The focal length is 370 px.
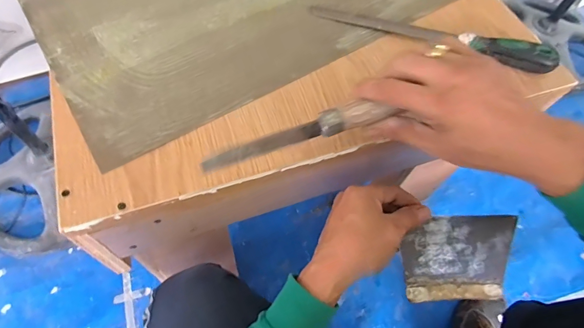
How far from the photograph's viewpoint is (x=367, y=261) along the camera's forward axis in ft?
1.171

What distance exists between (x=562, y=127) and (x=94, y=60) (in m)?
0.481

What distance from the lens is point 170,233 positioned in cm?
52.9

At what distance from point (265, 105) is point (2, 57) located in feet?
4.207

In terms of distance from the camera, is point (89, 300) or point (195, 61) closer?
point (195, 61)

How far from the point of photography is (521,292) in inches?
37.72

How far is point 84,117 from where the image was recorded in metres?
0.386

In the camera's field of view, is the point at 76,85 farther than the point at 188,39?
No

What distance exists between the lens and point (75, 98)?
0.397 meters

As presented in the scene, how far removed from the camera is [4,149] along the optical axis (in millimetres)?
1029

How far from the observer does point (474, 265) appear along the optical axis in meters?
0.443

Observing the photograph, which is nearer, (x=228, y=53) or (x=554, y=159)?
(x=554, y=159)

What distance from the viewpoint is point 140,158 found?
36.9cm

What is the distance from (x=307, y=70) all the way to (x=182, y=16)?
18.4 centimetres

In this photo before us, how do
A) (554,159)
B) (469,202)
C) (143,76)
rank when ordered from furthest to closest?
(469,202) → (143,76) → (554,159)

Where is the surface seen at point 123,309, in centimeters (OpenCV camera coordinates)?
(-40.7, 35.0, 86.8)

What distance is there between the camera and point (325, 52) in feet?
1.510

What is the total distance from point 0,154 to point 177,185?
987 millimetres

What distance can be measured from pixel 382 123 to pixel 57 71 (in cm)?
37.3

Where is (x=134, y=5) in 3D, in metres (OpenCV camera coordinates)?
(-0.210, -0.211, 0.476)

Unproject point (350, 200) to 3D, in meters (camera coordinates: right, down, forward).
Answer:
(0.060, 0.037, 0.382)

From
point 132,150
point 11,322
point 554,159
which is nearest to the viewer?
point 554,159

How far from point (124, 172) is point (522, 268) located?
3.519 feet
